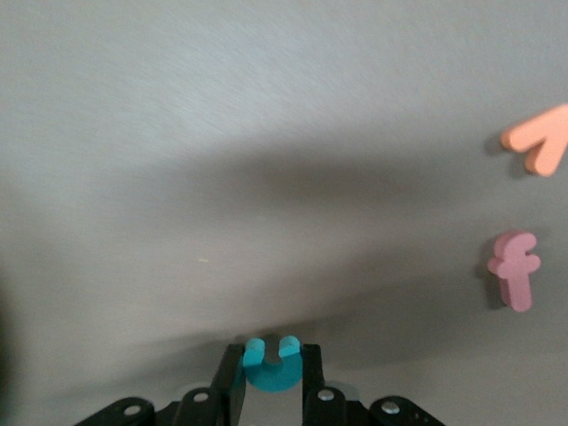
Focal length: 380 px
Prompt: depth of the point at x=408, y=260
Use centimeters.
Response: About 15 cm

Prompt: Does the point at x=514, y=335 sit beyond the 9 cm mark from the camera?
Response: Yes

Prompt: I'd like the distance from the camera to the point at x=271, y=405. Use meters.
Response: About 0.17 m

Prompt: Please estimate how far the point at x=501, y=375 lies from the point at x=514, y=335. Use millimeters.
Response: About 21 mm

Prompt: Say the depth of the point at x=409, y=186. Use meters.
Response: About 0.15 m

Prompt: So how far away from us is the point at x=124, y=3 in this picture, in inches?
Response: About 5 in

